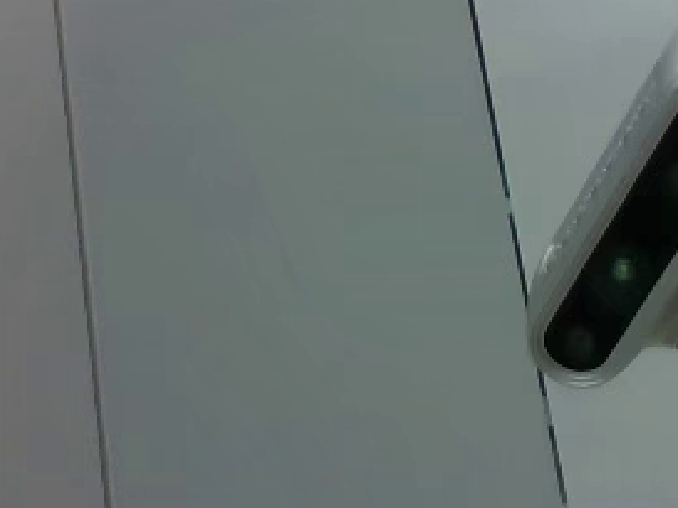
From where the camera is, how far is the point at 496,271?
35.53 inches

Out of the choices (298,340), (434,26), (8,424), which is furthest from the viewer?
(434,26)

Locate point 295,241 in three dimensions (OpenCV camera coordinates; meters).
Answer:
(-0.021, -0.006, 0.735)

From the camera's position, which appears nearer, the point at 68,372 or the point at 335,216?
the point at 68,372

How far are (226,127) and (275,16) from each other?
0.088 m

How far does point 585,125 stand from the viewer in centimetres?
87.7

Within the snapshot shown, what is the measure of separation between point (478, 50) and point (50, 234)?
0.406 m

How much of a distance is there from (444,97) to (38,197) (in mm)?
365

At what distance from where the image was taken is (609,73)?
87.2 cm

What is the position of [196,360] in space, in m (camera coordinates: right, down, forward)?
(-0.062, 0.046, 0.653)

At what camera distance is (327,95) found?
2.599ft

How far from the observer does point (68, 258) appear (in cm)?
59.9

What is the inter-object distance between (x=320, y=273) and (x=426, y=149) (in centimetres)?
15.0

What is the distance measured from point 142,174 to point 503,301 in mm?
316

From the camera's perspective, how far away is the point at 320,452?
28.05 inches

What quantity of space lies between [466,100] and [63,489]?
0.438 meters

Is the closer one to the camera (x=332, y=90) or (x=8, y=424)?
(x=8, y=424)

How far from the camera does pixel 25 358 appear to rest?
56.6 centimetres

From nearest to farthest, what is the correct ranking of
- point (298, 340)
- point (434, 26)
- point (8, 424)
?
point (8, 424) < point (298, 340) < point (434, 26)

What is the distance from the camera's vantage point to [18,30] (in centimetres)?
60.5

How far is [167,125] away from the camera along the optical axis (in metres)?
0.672

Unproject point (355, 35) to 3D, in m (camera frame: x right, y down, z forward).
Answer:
(0.009, -0.120, 0.829)

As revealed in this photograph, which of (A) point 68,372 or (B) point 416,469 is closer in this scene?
(A) point 68,372
